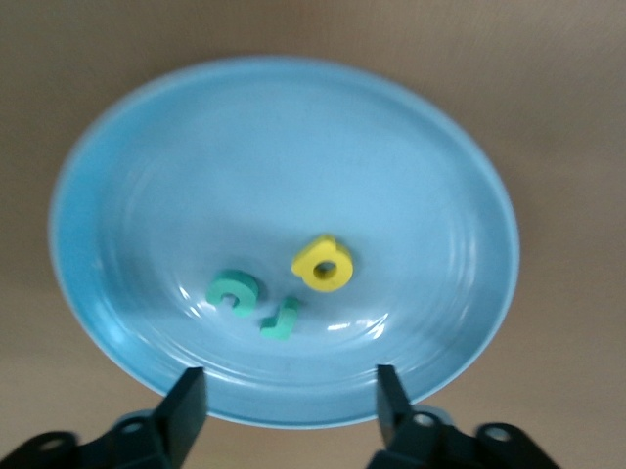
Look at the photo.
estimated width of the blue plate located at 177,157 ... 18.9 cm
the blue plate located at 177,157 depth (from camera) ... 15.6 cm
